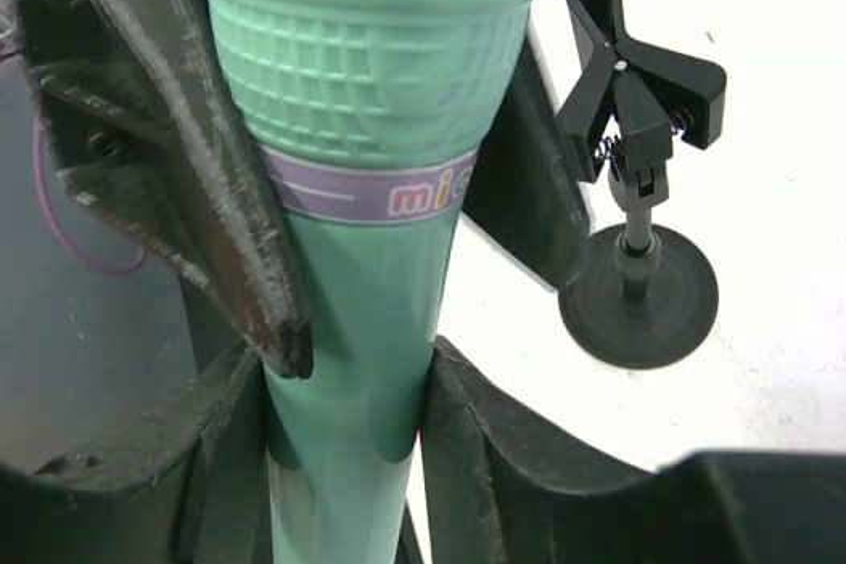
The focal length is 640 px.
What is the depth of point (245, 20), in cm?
7.6
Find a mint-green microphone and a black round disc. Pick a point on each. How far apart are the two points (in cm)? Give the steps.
Mint-green microphone: pixel (369, 5), depth ≈ 7.1 cm
Black round disc: pixel (652, 331), depth ≈ 45.2 cm
Gap in the image plane ≈ 22.3 cm
Depth gap = 45.2 - 7.1 = 38.1 cm
Straight-line distance = sqrt(gap in the image plane^2 + depth gap^2) = sqrt(22.3^2 + 38.1^2) = 44.1 cm
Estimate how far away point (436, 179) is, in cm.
9.0
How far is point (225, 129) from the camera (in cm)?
8.5
